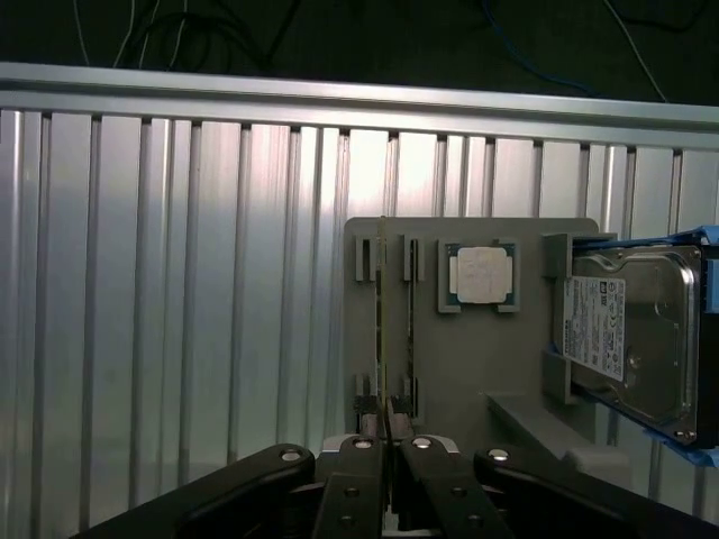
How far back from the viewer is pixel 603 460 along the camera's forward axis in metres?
0.22

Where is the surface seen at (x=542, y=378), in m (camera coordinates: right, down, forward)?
(0.150, 0.085, 0.358)

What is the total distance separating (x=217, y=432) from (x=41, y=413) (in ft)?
0.47

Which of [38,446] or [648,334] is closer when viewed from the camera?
[648,334]

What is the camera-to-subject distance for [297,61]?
117.3cm

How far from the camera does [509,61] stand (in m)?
1.20

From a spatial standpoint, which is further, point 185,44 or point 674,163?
point 185,44

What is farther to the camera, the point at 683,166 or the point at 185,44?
the point at 185,44

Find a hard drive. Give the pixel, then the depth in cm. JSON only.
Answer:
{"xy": [628, 330], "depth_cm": 25.7}

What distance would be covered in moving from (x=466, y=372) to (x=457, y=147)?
18.3 centimetres

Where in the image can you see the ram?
(383, 326)

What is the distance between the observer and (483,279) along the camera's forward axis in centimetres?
34.2

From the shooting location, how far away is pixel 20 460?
35.6 cm

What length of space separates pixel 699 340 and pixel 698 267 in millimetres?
36

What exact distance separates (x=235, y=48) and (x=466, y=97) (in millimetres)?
1028

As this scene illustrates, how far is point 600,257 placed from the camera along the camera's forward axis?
0.954 feet

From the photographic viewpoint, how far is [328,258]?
36.0 centimetres

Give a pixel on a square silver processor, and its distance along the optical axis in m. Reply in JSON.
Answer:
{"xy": [481, 275], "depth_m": 0.342}

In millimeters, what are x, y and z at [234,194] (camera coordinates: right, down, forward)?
(-100, -65, 358)

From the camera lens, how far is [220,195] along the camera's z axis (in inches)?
14.08
